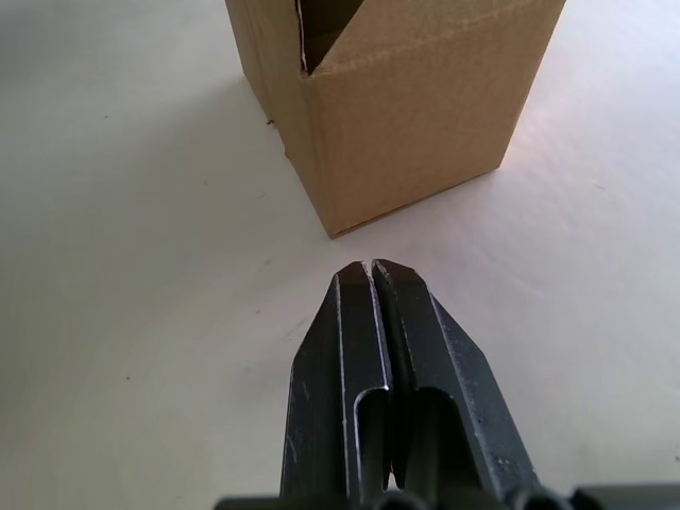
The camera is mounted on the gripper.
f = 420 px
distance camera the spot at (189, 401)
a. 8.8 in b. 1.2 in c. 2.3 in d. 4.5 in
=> d.
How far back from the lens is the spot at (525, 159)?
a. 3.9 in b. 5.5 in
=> b.
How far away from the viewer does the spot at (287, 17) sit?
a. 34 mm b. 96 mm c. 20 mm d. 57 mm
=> b.
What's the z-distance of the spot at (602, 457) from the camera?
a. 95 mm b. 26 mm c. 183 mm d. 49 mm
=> a.
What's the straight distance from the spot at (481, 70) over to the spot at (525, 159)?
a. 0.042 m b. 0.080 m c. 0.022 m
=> a.
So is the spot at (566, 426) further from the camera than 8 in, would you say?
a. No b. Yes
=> a.
